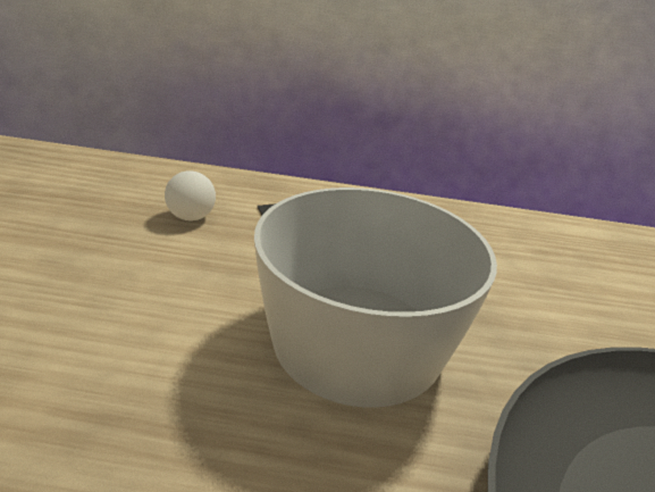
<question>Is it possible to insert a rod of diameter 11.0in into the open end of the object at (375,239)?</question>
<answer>No.</answer>
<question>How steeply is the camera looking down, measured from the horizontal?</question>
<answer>31°.</answer>
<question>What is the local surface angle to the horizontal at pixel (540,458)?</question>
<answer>25°.</answer>
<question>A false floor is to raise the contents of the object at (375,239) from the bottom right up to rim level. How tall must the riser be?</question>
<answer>2.9in.</answer>
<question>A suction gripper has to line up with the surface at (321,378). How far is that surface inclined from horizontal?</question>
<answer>78°.</answer>
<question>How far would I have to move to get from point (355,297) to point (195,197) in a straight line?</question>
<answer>6.3in.</answer>
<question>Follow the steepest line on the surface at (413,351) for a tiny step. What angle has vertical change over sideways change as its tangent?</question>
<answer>81°.</answer>
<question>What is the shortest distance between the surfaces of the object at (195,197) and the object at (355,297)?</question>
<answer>4.6in.</answer>
